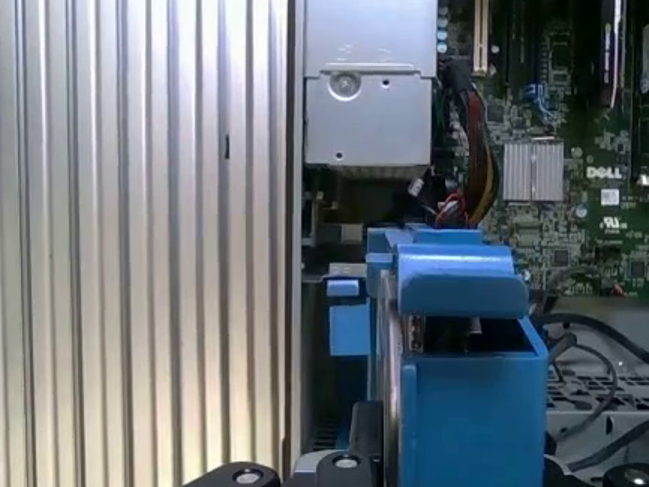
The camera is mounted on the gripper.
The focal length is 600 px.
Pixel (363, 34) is 6.7 inches above the table.
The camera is 18.3 inches above the table.
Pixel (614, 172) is 1.3 inches above the table.
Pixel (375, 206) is 0.9 inches above the table.
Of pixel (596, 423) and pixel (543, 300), pixel (543, 300) is lower.
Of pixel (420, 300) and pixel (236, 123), pixel (420, 300) is higher.
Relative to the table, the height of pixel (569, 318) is 1.1 inches.
